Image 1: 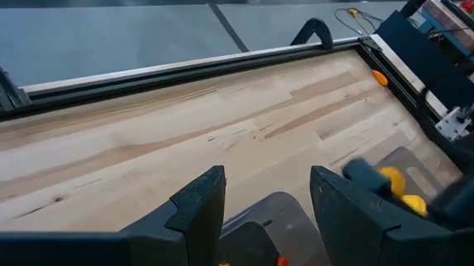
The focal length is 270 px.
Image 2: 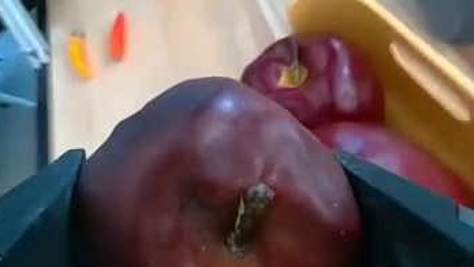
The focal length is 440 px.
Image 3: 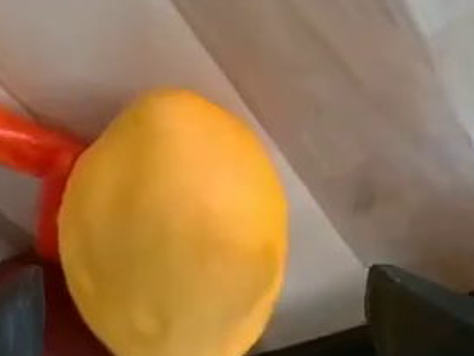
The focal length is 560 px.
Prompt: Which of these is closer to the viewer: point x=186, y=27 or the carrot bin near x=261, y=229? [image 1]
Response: The carrot bin near x=261, y=229 is nearer the lens.

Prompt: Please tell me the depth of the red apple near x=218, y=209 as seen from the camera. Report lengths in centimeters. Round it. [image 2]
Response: It's roughly 8 centimeters from the lens.

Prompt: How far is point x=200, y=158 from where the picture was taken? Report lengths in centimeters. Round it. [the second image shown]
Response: Approximately 8 centimeters.

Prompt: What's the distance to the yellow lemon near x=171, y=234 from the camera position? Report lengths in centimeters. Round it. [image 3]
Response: I'd estimate 12 centimeters.

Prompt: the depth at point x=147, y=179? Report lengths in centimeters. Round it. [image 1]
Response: About 34 centimeters.

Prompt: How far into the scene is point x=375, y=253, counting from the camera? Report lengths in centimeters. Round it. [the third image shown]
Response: Around 19 centimeters.

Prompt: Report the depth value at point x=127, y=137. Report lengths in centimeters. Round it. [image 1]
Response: Estimated at 36 centimeters.

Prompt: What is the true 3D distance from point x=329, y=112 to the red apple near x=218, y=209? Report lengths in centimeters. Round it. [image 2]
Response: Close to 13 centimeters.

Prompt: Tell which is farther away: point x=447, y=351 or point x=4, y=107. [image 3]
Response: Point x=4, y=107 lies farther out.

